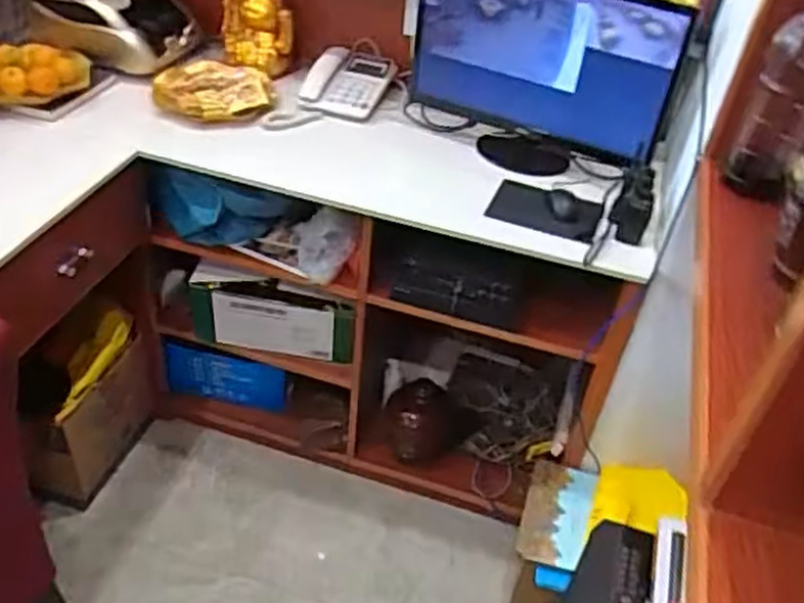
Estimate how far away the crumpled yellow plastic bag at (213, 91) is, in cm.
160.5
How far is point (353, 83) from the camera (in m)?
1.605
